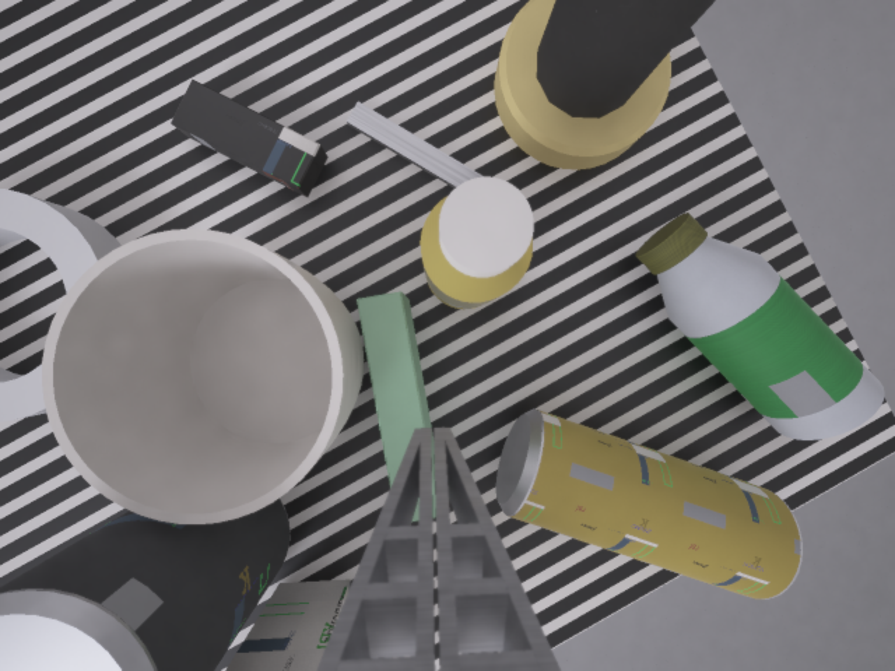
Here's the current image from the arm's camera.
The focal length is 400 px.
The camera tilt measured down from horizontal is 88°.
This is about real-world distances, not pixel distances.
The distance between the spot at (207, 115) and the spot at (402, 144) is 9.8cm.
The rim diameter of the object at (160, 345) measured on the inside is 10.1cm.
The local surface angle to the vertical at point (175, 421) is 6°.
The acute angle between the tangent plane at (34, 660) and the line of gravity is 90°.
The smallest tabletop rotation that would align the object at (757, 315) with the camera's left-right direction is 45°.
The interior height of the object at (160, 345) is 7.2cm.
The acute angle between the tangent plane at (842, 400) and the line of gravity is 77°.
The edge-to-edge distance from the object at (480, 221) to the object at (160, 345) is 4.0cm.
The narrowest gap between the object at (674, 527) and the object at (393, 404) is 2.8cm.
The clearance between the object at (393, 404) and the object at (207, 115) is 6.9cm.
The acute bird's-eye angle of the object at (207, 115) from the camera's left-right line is 27°.
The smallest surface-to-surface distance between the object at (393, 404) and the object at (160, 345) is 0.5cm.
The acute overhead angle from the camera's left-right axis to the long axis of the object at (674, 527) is 19°.
